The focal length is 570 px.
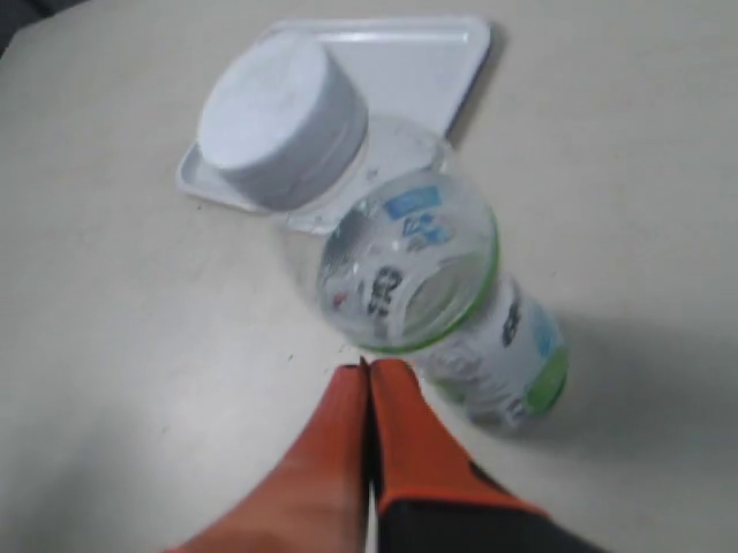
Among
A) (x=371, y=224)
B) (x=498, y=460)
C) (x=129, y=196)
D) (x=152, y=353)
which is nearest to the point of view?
(x=371, y=224)

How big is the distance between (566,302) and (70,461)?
0.385 metres

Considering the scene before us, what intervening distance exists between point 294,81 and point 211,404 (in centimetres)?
31.8

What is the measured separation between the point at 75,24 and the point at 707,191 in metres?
0.903

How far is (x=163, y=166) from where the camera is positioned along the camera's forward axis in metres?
0.576

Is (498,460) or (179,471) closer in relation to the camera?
(498,460)

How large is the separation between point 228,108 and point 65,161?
0.631 metres

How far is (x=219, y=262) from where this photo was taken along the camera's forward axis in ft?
1.535

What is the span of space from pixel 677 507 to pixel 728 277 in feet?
0.375

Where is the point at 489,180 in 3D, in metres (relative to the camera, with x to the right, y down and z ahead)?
(0.081, -0.049, 0.380)

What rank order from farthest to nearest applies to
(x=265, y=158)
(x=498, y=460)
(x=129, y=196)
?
(x=129, y=196) > (x=498, y=460) > (x=265, y=158)

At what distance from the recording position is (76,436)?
17.78 inches

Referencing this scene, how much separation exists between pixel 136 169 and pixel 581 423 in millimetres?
496

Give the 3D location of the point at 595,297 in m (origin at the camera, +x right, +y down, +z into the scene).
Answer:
(0.124, 0.024, 0.312)

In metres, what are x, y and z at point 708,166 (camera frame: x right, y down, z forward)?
(0.188, -0.048, 0.316)

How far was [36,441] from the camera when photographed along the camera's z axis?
471mm

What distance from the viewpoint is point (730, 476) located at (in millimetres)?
250

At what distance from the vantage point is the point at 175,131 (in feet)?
1.953

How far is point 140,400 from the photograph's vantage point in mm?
436

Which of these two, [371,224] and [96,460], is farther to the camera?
[96,460]

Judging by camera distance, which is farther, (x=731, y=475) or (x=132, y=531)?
(x=132, y=531)

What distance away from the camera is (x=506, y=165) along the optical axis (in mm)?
379

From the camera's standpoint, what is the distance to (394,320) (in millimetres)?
173
